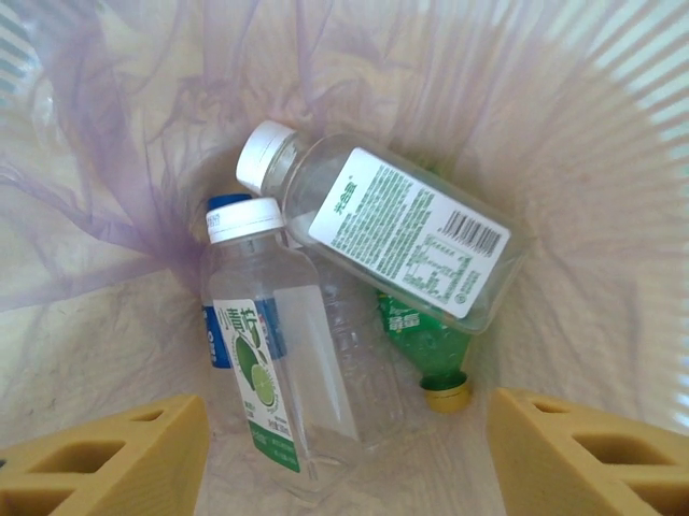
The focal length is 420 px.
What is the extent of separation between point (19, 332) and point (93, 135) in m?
0.086

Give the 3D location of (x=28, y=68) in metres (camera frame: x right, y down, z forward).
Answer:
(-0.095, -0.057, 0.127)

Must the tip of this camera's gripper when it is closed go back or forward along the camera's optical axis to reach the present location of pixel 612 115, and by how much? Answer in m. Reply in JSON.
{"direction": "forward", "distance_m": 0.036}

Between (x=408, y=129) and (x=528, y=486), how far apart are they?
15.7 cm

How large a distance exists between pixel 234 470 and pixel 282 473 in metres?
0.033

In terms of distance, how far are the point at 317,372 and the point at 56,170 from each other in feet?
0.521

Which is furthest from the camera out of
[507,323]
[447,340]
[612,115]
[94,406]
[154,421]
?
[447,340]

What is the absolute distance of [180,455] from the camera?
8.0 centimetres

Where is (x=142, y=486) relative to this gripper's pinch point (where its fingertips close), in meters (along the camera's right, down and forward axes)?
(-0.032, 0.003, -0.027)

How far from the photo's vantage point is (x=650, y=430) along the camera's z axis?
0.228 ft

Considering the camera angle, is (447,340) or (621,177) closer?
(621,177)

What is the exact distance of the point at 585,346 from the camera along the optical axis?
0.173 m

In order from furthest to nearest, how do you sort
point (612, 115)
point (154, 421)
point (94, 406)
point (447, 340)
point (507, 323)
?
1. point (447, 340)
2. point (507, 323)
3. point (94, 406)
4. point (612, 115)
5. point (154, 421)

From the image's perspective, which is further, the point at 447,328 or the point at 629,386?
the point at 447,328

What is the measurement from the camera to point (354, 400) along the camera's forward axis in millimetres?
263

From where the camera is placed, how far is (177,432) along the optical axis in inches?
3.11

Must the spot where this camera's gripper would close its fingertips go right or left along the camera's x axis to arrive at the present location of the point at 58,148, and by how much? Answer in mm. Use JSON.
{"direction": "left", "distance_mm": 102}

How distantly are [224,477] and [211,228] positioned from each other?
0.148m

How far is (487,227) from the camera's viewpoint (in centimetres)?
21.4

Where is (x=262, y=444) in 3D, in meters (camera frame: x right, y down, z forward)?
(-0.045, 0.110, 0.242)

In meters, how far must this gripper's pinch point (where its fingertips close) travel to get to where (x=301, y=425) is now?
0.143

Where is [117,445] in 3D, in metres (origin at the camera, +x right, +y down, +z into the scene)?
(-0.037, 0.032, 0.070)

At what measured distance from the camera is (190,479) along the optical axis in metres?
0.085

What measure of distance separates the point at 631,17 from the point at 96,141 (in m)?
0.178

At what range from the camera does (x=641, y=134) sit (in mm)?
127

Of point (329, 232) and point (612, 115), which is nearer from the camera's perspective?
point (612, 115)

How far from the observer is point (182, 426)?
0.266 ft
